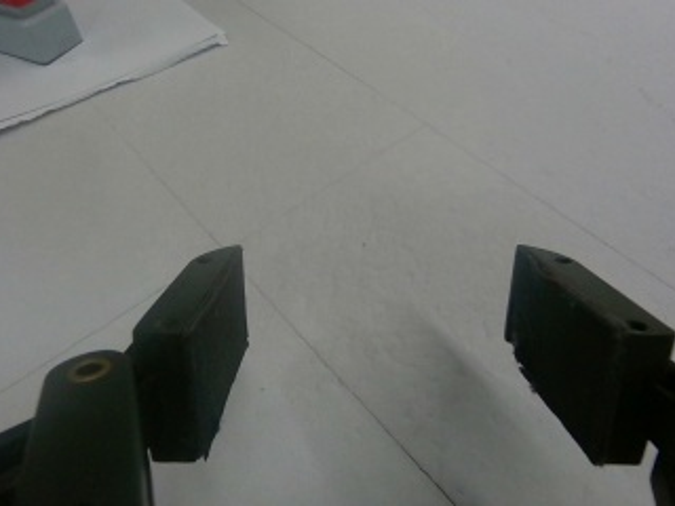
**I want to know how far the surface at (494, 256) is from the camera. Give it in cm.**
The surface at (494, 256) lies at roughly 14.3 cm from the camera.

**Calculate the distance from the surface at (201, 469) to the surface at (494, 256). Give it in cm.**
In the real scene, the surface at (201, 469) and the surface at (494, 256) are separated by 10.1 cm, point to point.

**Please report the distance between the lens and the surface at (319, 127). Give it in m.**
The distance from the camera to the surface at (319, 127) is 0.175 m.

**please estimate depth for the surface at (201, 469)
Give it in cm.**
The surface at (201, 469) has a depth from the camera of 10.6 cm.

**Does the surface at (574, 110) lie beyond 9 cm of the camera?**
Yes

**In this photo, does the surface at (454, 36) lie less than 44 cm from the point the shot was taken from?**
Yes

